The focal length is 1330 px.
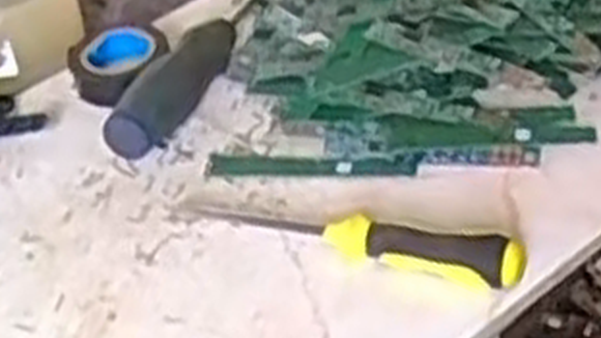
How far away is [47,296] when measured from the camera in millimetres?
571

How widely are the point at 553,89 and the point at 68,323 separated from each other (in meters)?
0.248

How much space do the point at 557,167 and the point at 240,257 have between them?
147mm

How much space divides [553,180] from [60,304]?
0.724 feet

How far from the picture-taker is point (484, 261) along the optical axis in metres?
0.534

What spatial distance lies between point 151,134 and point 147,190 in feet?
0.085

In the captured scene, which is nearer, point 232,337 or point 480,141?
point 232,337

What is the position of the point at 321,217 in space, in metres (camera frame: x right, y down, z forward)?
(0.009, 0.021, 0.582)

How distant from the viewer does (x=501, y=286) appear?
0.536m

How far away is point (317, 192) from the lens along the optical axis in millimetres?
601

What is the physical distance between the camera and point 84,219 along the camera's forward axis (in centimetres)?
60.8

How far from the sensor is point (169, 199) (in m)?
0.608

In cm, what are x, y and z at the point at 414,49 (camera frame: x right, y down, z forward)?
(5.5, -5.7, 63.5)

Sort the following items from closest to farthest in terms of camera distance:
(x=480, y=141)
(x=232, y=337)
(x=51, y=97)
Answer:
1. (x=232, y=337)
2. (x=480, y=141)
3. (x=51, y=97)

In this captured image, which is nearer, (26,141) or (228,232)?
(228,232)

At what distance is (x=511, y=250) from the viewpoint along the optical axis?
0.536 metres

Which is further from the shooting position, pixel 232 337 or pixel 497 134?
pixel 497 134

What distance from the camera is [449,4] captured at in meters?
0.647

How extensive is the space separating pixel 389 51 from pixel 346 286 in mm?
139

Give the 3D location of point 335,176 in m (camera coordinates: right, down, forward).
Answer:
(0.016, 0.004, 0.611)

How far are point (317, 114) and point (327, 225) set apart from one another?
0.081 m

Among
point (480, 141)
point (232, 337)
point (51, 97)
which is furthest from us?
point (51, 97)

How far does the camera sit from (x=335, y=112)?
63.2 centimetres
